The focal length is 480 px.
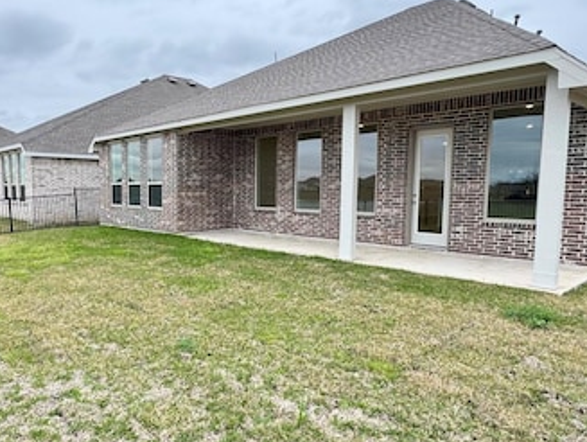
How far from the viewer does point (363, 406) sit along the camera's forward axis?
333cm

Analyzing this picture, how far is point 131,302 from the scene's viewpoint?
5.59 m

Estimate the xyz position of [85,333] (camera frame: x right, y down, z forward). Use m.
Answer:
(-2.11, 1.14, 4.49)

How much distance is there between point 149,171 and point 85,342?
960cm

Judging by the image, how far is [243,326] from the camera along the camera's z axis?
486 centimetres

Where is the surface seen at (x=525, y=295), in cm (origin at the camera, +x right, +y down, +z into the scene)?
(281, 95, 657)

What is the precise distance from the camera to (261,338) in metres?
4.52

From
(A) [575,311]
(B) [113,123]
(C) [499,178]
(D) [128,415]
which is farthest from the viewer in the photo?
(B) [113,123]

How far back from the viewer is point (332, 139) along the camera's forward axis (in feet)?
36.2

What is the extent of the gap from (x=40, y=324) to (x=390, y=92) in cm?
614

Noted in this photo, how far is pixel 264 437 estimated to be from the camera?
9.34 ft

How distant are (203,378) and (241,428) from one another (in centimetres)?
77

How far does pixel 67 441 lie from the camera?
8.80ft

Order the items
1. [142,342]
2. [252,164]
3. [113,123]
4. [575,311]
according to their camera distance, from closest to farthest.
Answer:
[142,342] → [575,311] → [252,164] → [113,123]

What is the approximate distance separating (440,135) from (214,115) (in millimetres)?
4567

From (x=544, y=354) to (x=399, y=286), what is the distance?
7.76ft

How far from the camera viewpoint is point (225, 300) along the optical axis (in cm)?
578

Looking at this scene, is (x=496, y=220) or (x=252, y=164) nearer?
(x=496, y=220)

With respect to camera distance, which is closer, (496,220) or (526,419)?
(526,419)

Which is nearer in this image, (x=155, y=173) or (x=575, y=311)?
(x=575, y=311)

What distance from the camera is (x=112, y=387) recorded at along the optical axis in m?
3.38

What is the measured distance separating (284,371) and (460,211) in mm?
6720

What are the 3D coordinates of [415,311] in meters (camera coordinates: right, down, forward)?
(1.29, 1.02, 5.61)
